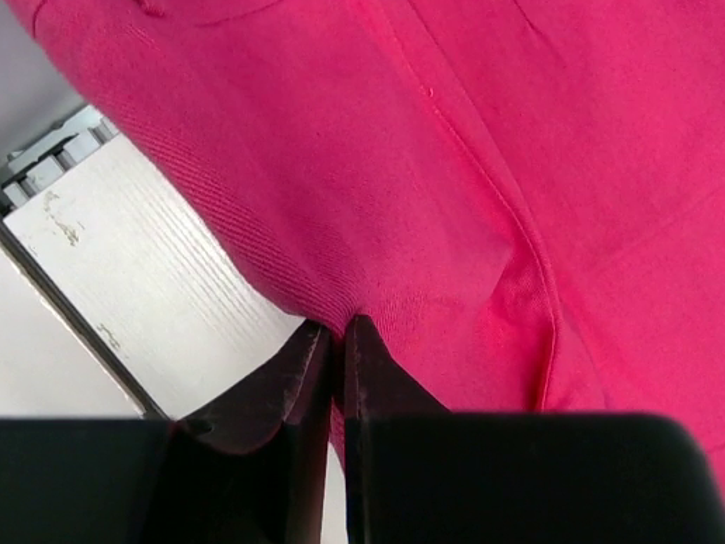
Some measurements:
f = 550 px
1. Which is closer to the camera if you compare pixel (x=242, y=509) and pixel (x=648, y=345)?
Pixel (x=242, y=509) is the nearer one.
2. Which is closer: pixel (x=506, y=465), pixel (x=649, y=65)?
The closer one is pixel (x=506, y=465).
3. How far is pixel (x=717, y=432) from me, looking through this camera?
It's 362 mm away.
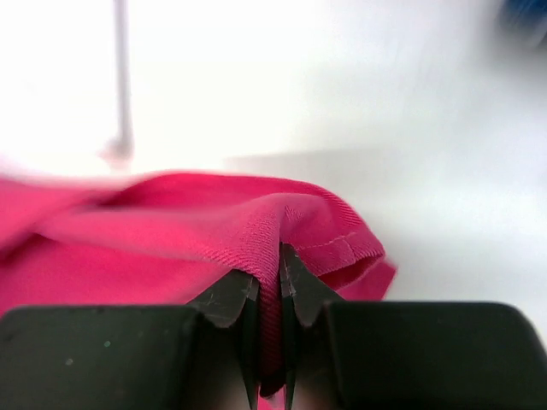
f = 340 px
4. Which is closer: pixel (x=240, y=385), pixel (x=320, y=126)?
The closer one is pixel (x=240, y=385).
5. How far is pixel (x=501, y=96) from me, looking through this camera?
It's 309 mm away.
